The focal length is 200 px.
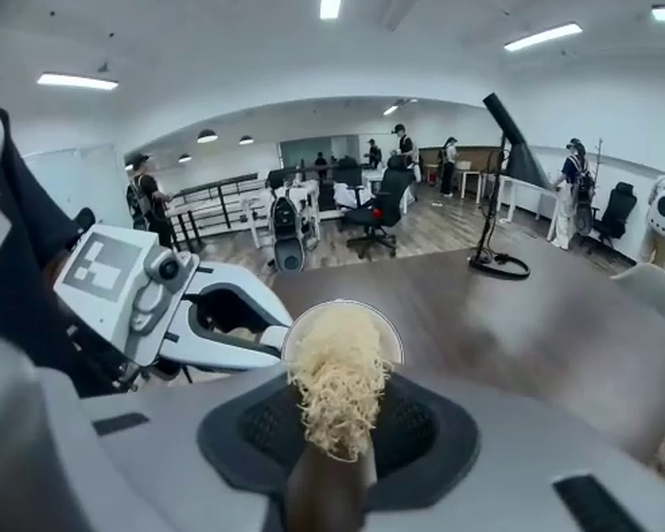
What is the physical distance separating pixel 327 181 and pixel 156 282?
393.3 cm

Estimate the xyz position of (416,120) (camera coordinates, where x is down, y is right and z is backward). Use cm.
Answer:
(-325.9, 184.6, -370.9)

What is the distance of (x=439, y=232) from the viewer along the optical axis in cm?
278.4

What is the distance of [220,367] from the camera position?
131mm

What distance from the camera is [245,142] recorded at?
12.778ft

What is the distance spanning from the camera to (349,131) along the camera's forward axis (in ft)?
12.786

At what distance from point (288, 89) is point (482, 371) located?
159.77 inches

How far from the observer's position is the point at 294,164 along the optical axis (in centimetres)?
424.5

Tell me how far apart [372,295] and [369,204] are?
230.5 cm

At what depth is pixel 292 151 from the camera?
4.107 meters

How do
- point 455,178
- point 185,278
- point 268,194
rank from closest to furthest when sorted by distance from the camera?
1. point 185,278
2. point 268,194
3. point 455,178

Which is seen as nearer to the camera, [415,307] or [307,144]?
[415,307]

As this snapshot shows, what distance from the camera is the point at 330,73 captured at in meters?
2.559

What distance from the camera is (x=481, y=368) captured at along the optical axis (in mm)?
291

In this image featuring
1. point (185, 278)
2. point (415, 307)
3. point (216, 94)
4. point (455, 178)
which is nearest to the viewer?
point (185, 278)

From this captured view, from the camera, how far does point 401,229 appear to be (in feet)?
9.883

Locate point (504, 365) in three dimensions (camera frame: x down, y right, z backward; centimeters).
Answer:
(18.7, 31.3, -28.0)

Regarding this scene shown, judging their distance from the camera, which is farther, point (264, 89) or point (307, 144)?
point (307, 144)

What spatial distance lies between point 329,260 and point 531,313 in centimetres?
214.6

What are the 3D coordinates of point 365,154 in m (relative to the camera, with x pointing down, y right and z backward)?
(-2.525, 0.723, -4.173)

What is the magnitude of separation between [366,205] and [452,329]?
7.928ft

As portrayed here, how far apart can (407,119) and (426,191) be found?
1.899 metres

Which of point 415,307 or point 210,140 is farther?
point 210,140
